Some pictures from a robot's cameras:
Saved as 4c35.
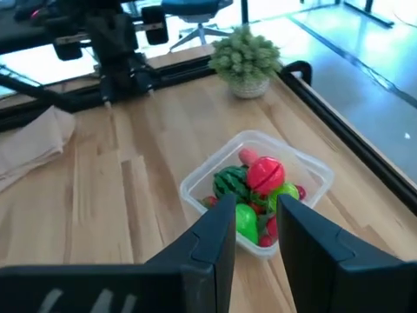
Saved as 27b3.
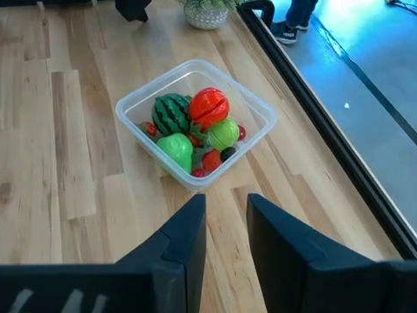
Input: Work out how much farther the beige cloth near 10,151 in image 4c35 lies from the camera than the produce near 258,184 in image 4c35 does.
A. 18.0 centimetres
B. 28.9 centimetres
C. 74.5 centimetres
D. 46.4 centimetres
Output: A
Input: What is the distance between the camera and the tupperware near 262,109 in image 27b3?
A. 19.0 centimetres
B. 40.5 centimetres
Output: B
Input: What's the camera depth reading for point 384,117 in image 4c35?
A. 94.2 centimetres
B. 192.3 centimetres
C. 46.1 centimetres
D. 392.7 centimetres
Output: B
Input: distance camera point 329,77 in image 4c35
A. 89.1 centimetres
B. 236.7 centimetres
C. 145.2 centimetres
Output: B
